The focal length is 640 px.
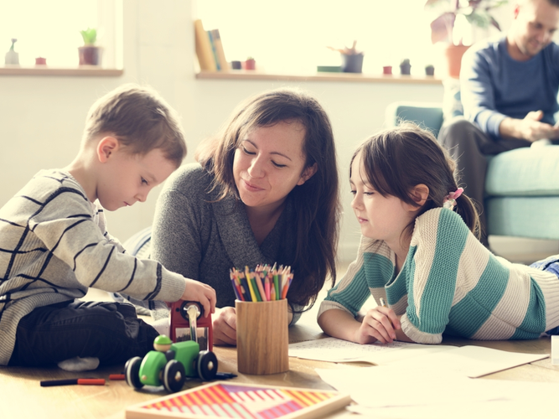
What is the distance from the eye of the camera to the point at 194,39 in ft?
10.3

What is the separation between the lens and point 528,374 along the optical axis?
3.31 ft

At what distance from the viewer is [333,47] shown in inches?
138

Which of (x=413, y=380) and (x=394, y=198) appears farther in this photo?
(x=394, y=198)

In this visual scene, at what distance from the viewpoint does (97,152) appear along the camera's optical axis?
1.16m

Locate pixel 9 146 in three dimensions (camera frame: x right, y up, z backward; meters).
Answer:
(-1.22, 0.29, -2.87)

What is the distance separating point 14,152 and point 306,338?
2057mm

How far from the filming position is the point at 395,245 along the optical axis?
131 cm

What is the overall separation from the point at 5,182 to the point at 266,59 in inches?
59.0

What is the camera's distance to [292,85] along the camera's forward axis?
326 cm

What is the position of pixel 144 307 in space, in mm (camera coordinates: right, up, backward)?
(-356, -258, -1679)

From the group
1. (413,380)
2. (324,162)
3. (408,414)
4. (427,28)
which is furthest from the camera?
(427,28)

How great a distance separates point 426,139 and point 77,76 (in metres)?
2.13

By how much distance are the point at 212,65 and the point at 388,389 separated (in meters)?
2.50

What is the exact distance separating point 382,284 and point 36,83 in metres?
2.16

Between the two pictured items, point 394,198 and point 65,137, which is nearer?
point 394,198

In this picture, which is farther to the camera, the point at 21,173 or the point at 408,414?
the point at 21,173

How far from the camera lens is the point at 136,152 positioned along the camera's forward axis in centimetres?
117

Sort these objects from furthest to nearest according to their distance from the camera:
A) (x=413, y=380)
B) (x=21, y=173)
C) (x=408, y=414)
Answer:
(x=21, y=173), (x=413, y=380), (x=408, y=414)

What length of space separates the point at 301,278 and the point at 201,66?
202 cm

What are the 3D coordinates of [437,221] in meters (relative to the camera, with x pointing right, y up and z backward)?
(0.29, -0.02, -1.18)

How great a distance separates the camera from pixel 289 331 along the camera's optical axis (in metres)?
1.40

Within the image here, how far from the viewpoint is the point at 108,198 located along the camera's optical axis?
117 cm
